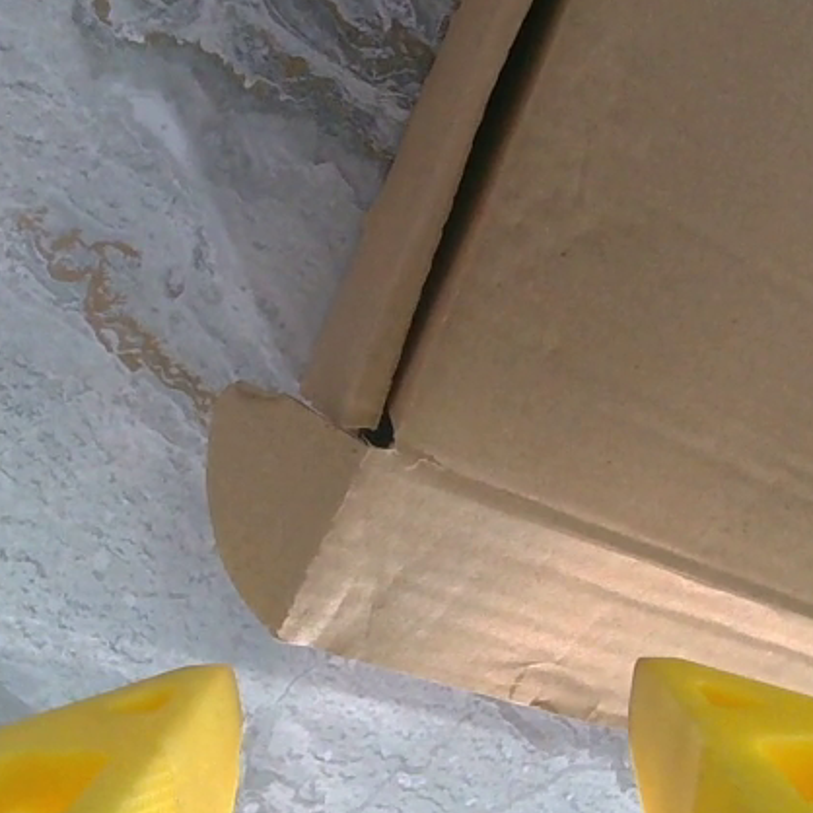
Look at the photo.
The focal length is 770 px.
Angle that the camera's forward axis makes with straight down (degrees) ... 21 degrees
